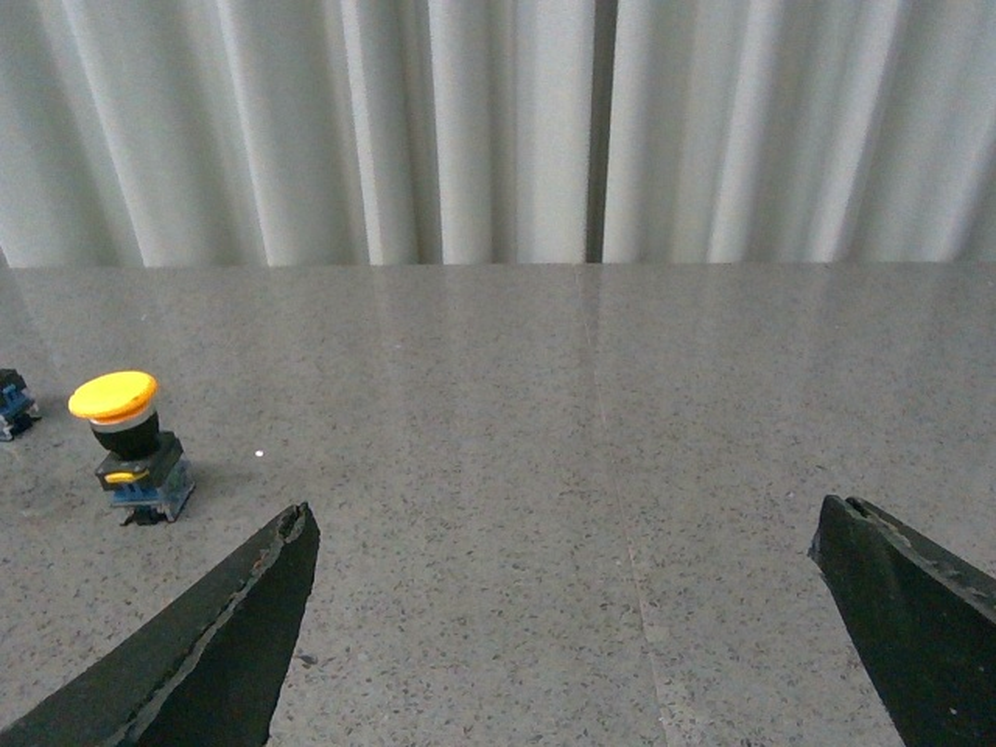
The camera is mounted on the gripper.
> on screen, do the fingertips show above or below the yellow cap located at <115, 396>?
In the shot, the fingertips are below the yellow cap located at <115, 396>.
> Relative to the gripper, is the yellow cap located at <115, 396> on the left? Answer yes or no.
yes
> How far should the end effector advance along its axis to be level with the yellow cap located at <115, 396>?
That'd be 181 millimetres.
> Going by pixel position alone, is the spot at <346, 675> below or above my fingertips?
The spot at <346, 675> appears below the fingertips in the photo.
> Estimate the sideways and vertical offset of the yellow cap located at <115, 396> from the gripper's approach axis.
It's 196 millimetres left and 88 millimetres down in the gripper's frame.
